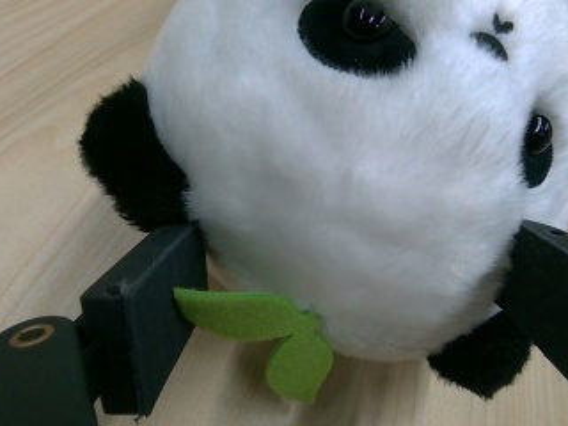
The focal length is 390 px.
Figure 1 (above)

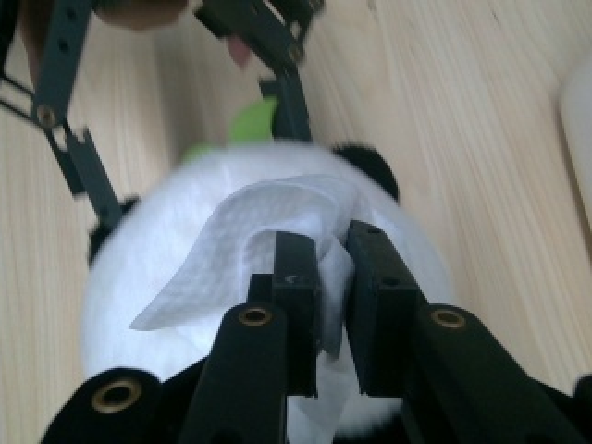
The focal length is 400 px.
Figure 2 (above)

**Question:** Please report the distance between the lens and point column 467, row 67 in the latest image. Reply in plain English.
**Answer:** About 26.8 cm.

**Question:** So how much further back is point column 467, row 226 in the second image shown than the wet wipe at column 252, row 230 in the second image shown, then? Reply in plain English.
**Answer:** I'd say 12.5 cm.

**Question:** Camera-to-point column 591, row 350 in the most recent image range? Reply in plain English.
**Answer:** I'd estimate 22.2 cm.

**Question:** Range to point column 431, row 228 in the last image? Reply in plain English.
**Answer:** Approximately 23.8 cm.

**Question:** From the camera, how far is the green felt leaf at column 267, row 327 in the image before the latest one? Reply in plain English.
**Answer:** That's 8.1 cm.

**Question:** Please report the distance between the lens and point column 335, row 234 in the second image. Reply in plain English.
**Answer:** Looks like 10.7 cm.

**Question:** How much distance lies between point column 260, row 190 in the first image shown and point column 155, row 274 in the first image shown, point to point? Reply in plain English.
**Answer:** Around 2.4 cm, point to point.

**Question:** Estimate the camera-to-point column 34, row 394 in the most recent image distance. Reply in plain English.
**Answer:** Depth: 20.9 cm.

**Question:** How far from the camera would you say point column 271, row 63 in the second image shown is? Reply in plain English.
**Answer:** That's 16.8 cm.

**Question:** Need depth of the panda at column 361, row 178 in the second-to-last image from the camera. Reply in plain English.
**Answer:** I'd estimate 6.6 cm.

